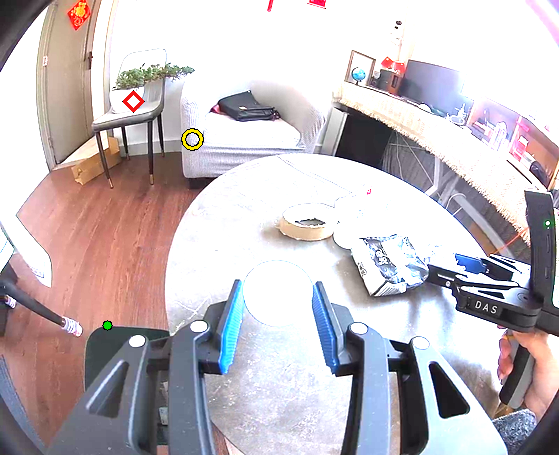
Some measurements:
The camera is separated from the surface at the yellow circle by 84.7 centimeters.
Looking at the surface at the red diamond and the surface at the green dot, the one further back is the surface at the red diamond.
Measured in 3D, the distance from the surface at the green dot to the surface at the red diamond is 112.9 centimeters.
